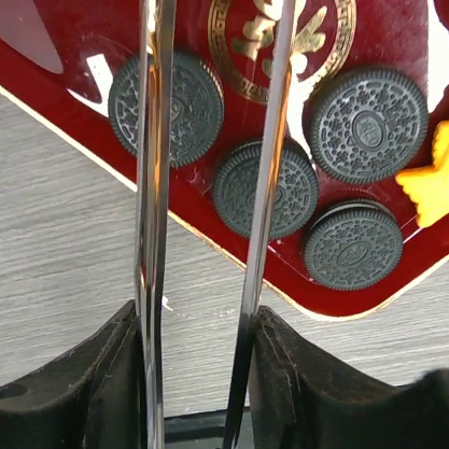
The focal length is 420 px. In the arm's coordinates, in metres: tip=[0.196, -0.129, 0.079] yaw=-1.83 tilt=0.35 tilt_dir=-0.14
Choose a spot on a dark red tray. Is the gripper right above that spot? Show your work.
Dark red tray: at (48, 54)
Where the gripper would land: (205, 246)
Gap right in the picture ≈ -0.062 m
Gap up in the picture ≈ 0.078 m
Picture right, in the arm's axes = (cos(yaw), sin(yaw)) = (cos(-1.83), sin(-1.83)) = (-0.256, -0.967)
Picture up, in the arm's axes = (-sin(yaw), cos(yaw)) = (0.967, -0.256)
Move = gap right * picture right + gap up * picture up = -0.062 * (-0.256, -0.967) + 0.078 * (0.967, -0.256) = (0.091, 0.040) m
New position = tip + move = (0.196, -0.129) + (0.091, 0.040) = (0.287, -0.089) m
Length of the move = sqrt(0.091^2 + 0.040^2) = 0.099 m
Lined up (within 0.02 m)? 0.099 >= 0.02, so no
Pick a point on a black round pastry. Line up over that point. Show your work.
Black round pastry: at (366, 131)
Where the gripper would land: (205, 246)
Gap right in the picture ≈ 0.063 m
Gap up in the picture ≈ 0.052 m
Picture right, in the arm's axes = (cos(yaw), sin(yaw)) = (cos(-1.83), sin(-1.83)) = (-0.256, -0.967)
Picture up, in the arm's axes = (-sin(yaw), cos(yaw)) = (0.967, -0.256)
Move = gap right * picture right + gap up * picture up = 0.063 * (-0.256, -0.967) + 0.052 * (0.967, -0.256) = (0.034, -0.074) m
New position = tip + move = (0.196, -0.129) + (0.034, -0.074) = (0.230, -0.203) m
Length of the move = sqrt(0.034^2 + (-0.074)^2) = 0.081 m
Already lined up (within 0.02 m)? 0.081 >= 0.02, so no
